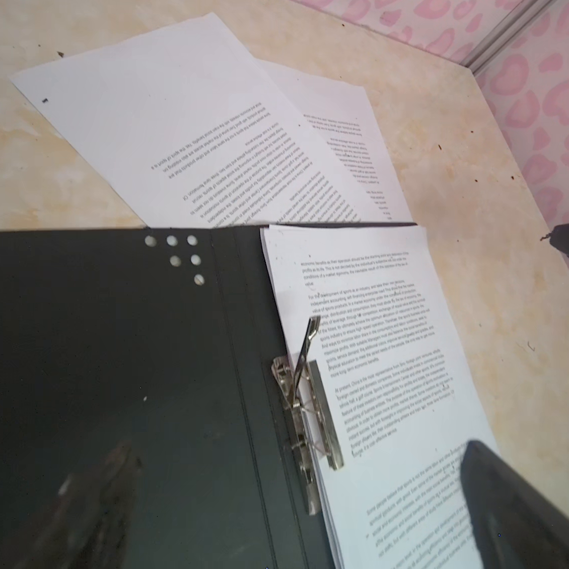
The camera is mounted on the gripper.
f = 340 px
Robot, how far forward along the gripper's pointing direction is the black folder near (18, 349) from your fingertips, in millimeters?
Approx. 87 millimeters
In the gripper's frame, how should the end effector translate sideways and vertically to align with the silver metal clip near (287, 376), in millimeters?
Left by 5 millimeters; down by 92 millimeters
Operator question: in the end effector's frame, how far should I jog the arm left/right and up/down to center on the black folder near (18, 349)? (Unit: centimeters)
Left by 15.0 centimeters; down by 3.4 centimeters
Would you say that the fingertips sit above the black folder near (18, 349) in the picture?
No
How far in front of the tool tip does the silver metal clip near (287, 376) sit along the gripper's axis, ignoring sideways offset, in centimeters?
Approx. 12.7 centimeters
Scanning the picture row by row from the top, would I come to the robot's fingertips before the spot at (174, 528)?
Yes
